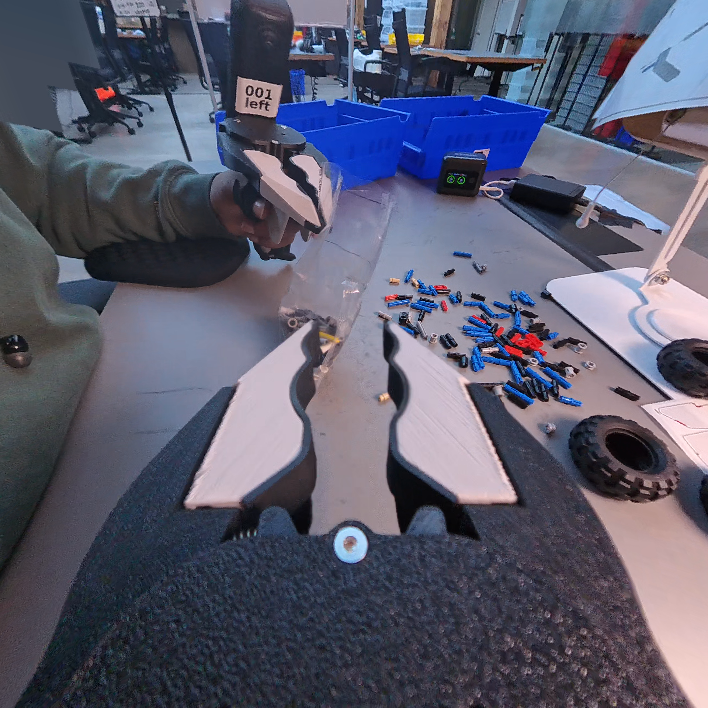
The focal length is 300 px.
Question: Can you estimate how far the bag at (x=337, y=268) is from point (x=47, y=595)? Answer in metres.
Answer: 0.238

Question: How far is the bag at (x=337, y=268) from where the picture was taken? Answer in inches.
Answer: 7.5

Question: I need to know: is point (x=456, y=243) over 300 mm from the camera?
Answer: yes

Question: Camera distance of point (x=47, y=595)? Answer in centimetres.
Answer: 15.5

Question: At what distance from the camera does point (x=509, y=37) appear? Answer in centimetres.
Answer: 450.1

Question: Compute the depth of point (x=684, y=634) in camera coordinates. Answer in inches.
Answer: 5.8

